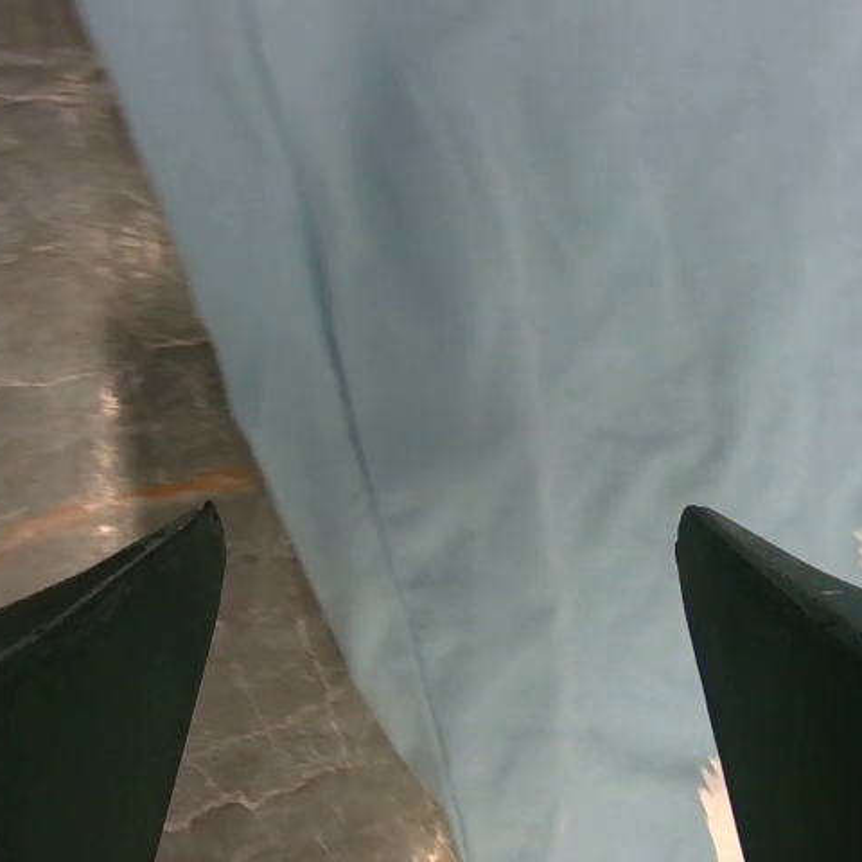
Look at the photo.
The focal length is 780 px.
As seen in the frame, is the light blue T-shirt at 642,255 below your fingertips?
no
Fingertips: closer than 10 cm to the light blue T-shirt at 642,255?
yes
